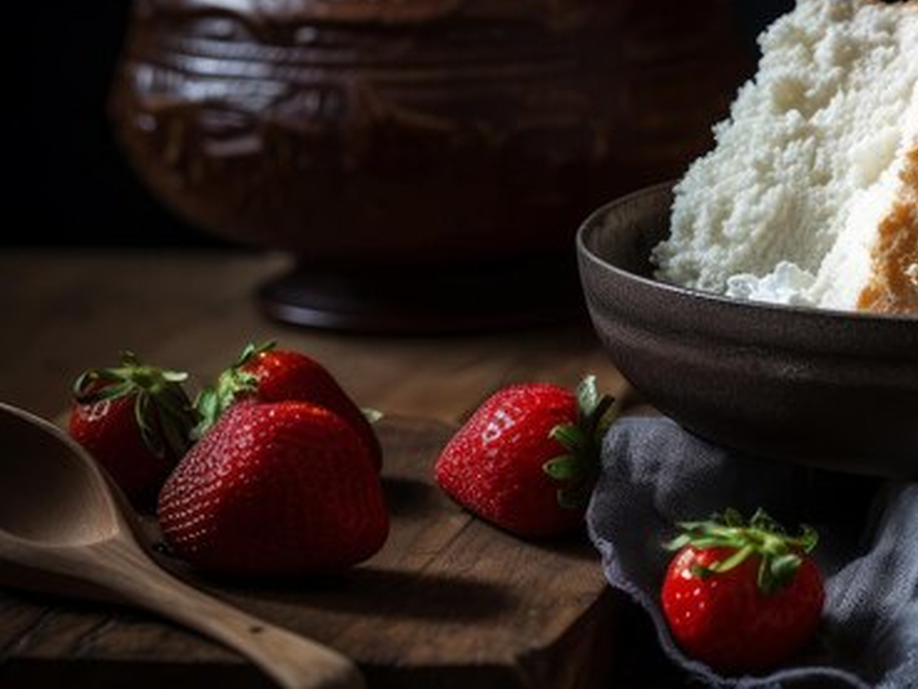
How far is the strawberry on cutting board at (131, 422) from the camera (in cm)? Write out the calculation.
Edges: (136, 357), (136, 509)
True size ≈ 3.5 cm
Size in the image = 509 - 357 = 152 px
Focal length ≈ 3240 px
Depth = focal length * true size / size in the image = 3240 * 3.5 / 152 = 74.6 cm
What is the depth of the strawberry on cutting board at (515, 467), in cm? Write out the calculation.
Edges: (437, 457), (600, 457)
True size ≈ 3.7 cm
Size in the image = 600 - 437 = 163 px
Depth = focal length * true size / size in the image = 3240 * 3.7 / 163 = 73.5 cm
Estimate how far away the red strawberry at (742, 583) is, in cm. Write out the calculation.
Edges: (660, 592), (826, 592)
True size ≈ 3.4 cm
Size in the image = 826 - 660 = 166 px
Depth = focal length * true size / size in the image = 3240 * 3.4 / 166 = 66.4 cm
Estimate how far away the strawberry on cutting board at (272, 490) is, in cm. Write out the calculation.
Edges: (156, 512), (389, 512)
True size ≈ 4.9 cm
Size in the image = 389 - 156 = 233 px
Depth = focal length * true size / size in the image = 3240 * 4.9 / 233 = 68.1 cm
